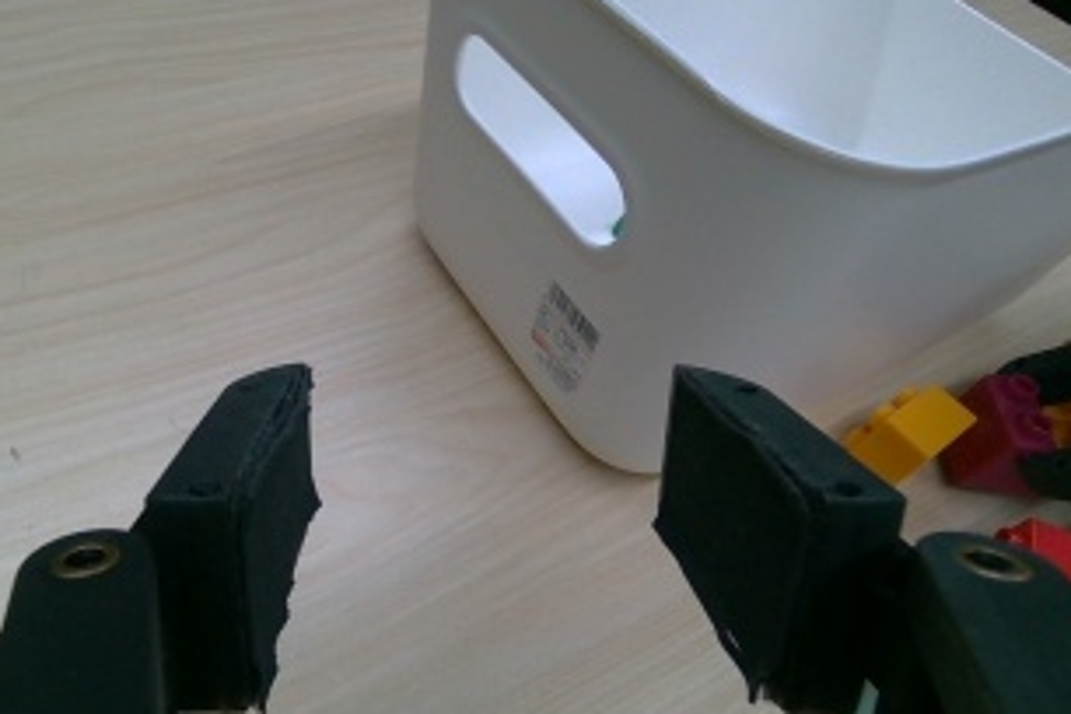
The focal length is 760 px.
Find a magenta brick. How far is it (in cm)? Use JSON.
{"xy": [1006, 435], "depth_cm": 26.6}
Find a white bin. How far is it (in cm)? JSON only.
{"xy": [852, 162], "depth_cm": 14.8}
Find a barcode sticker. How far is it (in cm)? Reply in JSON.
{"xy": [565, 334], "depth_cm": 24.2}
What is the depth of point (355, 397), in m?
0.280
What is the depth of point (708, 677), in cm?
23.5
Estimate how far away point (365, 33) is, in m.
0.421
